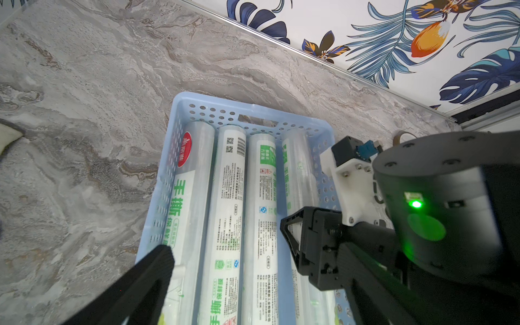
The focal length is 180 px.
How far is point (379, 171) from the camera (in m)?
0.117
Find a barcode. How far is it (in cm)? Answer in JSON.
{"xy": [241, 146], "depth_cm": 28.5}
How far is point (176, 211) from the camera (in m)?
0.224
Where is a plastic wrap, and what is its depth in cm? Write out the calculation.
Pixel: (225, 214)
Endpoints: (207, 224), (242, 227)
Apparent span = √((242 − 207)² + (227 − 224)²) = 35 px
Actual span ≈ 4.5 cm
Distance = focal length × actual span ÷ apparent span = 180 × 4.5 ÷ 35 = 23.1 cm
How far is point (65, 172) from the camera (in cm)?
24.7
